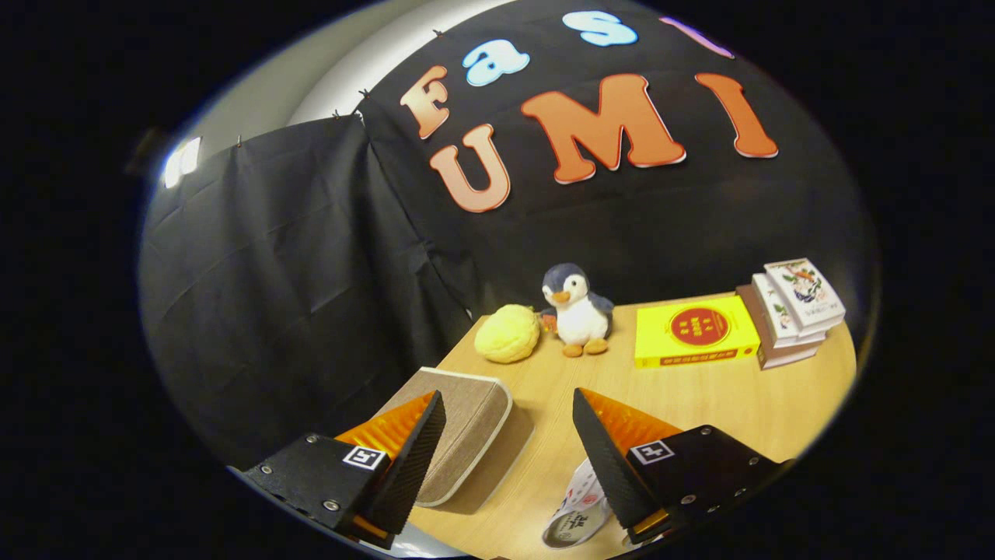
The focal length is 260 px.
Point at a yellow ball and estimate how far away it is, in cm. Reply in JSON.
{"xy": [507, 333], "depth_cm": 57.9}
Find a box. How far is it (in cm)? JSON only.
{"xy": [458, 431], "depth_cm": 27.6}
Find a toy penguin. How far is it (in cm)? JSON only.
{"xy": [576, 309], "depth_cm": 53.5}
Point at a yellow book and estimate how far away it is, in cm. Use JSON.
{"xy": [694, 330], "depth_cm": 40.9}
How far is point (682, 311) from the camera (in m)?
0.477
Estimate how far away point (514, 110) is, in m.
0.538
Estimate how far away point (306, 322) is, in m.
0.727
